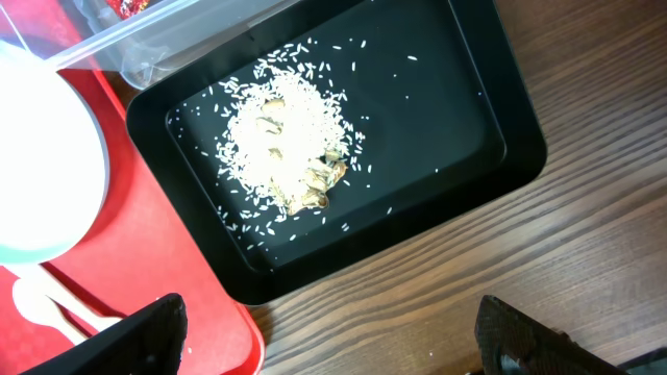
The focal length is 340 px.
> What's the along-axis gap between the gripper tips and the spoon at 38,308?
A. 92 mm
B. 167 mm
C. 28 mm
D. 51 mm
B
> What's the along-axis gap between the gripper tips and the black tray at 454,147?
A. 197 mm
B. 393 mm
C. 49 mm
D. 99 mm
A
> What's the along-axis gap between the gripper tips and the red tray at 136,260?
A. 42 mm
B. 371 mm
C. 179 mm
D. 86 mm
C
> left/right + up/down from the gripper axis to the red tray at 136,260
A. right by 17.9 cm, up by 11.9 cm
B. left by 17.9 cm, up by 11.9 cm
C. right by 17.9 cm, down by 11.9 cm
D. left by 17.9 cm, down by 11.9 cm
D
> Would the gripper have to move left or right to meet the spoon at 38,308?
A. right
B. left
B
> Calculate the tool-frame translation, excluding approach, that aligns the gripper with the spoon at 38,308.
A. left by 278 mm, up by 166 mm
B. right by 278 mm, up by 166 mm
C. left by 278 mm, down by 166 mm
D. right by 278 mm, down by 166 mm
C
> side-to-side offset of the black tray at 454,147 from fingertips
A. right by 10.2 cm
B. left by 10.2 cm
A
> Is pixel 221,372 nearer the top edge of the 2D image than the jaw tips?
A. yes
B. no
B
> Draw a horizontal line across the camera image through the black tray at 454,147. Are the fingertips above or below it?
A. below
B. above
A
